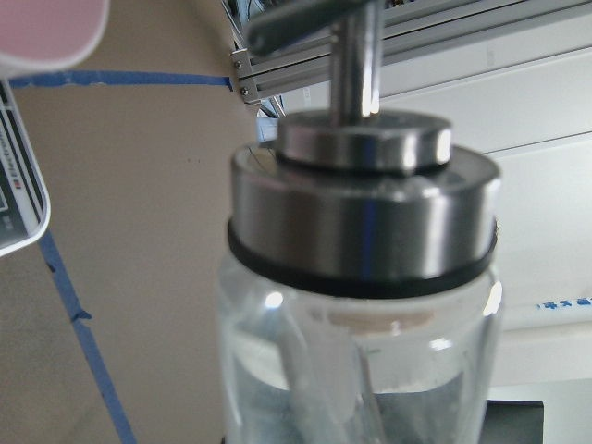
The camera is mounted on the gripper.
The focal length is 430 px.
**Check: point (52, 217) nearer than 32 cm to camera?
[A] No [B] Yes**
[B] Yes

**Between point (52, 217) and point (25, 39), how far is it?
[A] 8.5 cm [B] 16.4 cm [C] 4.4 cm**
[B] 16.4 cm

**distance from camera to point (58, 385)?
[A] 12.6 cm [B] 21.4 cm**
[B] 21.4 cm

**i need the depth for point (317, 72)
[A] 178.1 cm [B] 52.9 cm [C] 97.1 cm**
[B] 52.9 cm

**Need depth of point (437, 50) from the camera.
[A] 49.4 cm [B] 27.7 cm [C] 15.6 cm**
[A] 49.4 cm

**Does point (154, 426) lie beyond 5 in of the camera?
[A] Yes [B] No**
[A] Yes

